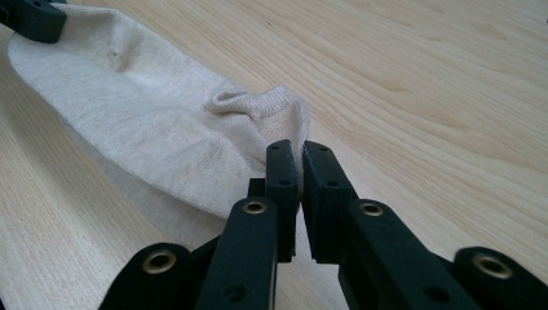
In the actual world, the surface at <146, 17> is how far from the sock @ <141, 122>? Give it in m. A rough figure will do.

0.17 m

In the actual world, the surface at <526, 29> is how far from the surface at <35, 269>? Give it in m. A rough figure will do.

0.46 m

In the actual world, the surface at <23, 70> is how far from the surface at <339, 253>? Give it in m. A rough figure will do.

0.16 m

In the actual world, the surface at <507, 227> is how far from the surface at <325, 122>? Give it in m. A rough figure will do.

0.12 m

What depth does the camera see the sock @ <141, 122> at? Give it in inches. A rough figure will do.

5 in

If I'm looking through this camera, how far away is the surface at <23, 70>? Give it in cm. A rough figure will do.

13 cm

